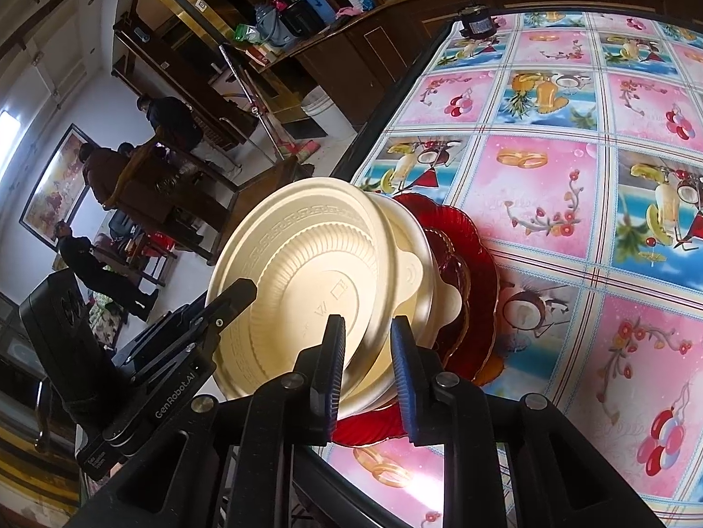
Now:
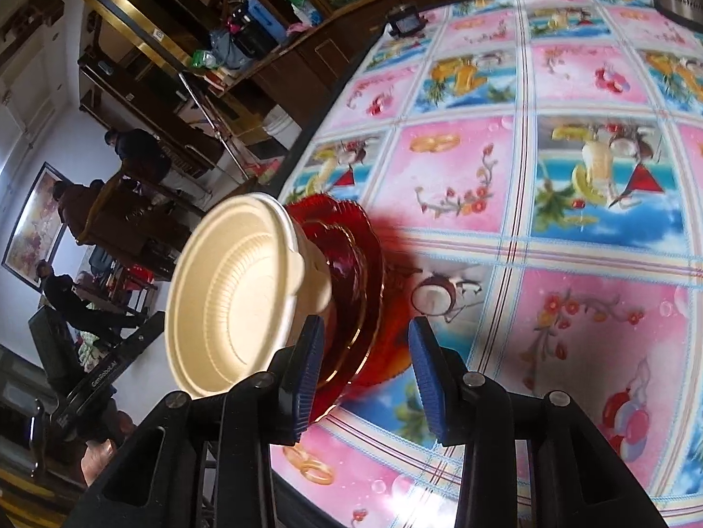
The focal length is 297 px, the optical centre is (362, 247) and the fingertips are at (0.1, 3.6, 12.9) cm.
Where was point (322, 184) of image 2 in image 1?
[400, 180]
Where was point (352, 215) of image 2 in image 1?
[453, 221]
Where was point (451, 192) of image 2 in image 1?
[541, 212]
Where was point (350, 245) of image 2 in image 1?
[449, 251]
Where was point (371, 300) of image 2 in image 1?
[471, 309]
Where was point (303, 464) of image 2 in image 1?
[376, 467]
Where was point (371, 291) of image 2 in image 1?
[472, 300]
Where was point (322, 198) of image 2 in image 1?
[421, 198]
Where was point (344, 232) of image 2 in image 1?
[441, 237]
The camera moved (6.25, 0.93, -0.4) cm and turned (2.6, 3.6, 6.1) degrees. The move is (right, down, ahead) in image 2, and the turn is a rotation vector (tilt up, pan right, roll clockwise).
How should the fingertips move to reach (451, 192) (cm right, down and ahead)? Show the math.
Match in image 1: (541, 212)
Lens distortion: too large to triangulate
Depth by eye ≈ 23.6 cm
Right of the camera ≈ 7.4 cm
Down from the camera ≈ -4.5 cm
From the fingertips = (right, down, depth) - fingertips = (7.4, -4.5, 23.6) - (0.1, 3.6, 12.9) = (7.3, -8.1, 10.7) cm
Between the fingers? no
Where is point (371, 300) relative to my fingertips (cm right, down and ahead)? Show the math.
Match in image 1: (471, 309)
Lens distortion: too large to triangulate
Depth by eye ≈ 18.7 cm
Right of the camera = (x - centre x) × depth / focal length = (371 - 362) × 18.7 / 297 = 0.6 cm
Down from the camera = (y - centre y) × depth / focal length = (300 - 247) × 18.7 / 297 = 3.3 cm
From the fingertips = (right, down, depth) - fingertips = (0.6, 3.3, 18.7) - (0.1, 3.6, 12.9) = (0.5, -0.3, 5.8) cm
Between the fingers? no
